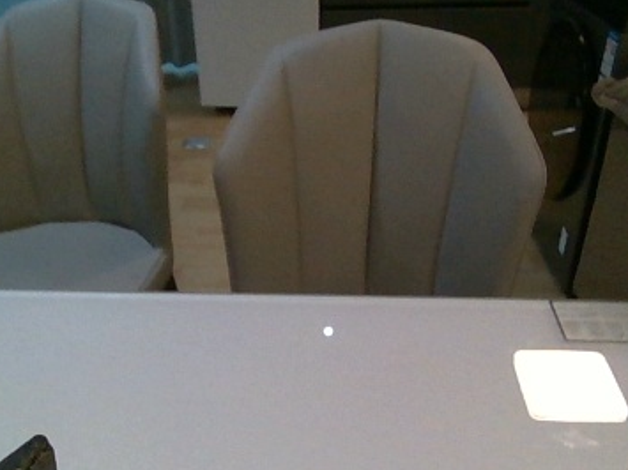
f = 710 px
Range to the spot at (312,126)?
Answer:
103.9 cm
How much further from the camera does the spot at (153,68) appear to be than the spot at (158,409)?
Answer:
67.4 cm
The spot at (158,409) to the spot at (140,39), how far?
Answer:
85.1 cm
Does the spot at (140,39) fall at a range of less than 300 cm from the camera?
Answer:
Yes
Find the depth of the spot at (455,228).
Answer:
106.1 cm
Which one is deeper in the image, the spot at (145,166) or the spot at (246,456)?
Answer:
The spot at (145,166)
